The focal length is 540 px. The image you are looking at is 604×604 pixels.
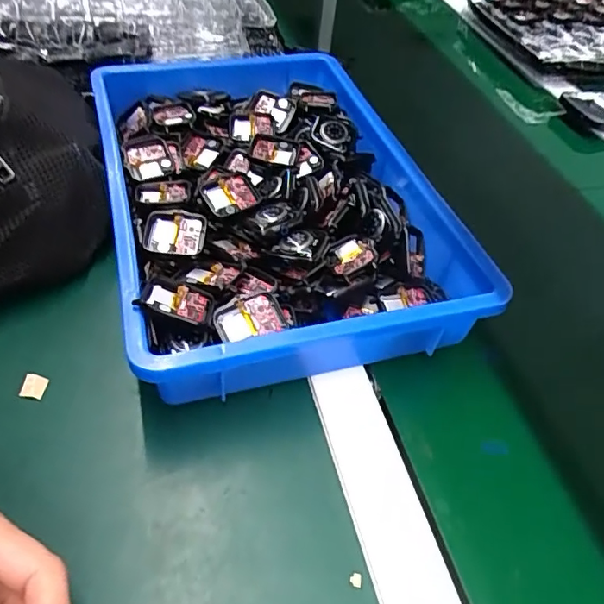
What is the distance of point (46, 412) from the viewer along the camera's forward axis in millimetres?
344

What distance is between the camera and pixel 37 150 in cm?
38.5

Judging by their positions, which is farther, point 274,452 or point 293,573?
point 274,452

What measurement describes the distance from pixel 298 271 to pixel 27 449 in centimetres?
21.0

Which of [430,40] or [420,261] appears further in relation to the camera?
[430,40]

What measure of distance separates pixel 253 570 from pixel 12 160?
31.1cm

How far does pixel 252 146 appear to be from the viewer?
47.8 cm

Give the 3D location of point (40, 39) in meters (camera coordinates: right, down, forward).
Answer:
(-0.261, -0.262, 0.536)

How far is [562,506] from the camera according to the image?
0.329 metres

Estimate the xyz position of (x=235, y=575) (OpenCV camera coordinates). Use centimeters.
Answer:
(-3.6, 14.6, 28.8)

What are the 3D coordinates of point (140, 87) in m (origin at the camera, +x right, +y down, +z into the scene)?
(-0.156, -0.206, 0.517)

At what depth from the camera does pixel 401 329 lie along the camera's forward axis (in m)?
0.344

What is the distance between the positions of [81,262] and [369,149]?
0.900 feet

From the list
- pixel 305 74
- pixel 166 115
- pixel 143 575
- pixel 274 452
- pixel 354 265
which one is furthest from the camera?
pixel 305 74

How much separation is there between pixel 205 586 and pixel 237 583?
0.017 m

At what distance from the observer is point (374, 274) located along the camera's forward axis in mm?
391

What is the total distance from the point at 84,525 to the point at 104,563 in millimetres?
25

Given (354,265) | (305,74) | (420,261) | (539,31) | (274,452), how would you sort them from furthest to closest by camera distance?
(539,31)
(305,74)
(420,261)
(354,265)
(274,452)

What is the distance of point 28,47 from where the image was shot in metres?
0.526

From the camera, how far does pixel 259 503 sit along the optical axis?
31.6 centimetres

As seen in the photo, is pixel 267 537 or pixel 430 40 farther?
pixel 430 40

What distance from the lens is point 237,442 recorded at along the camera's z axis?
0.341 metres

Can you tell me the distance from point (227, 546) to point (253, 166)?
305mm
